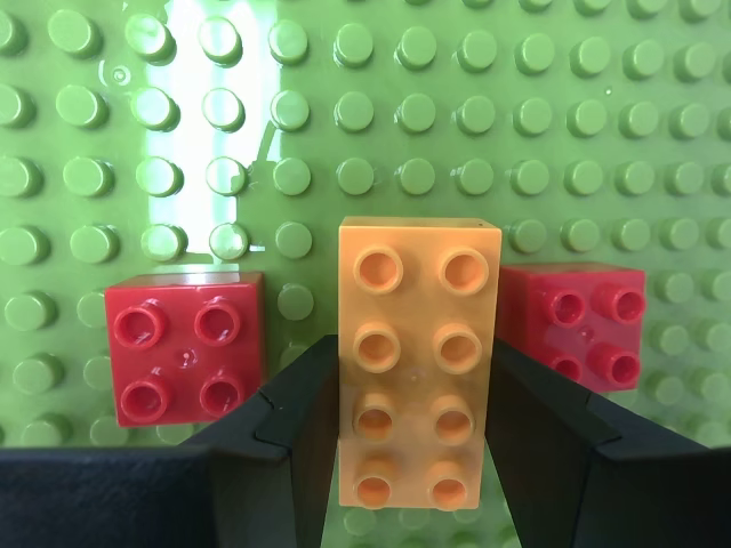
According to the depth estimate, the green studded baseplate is eleven centimetres from the camera.
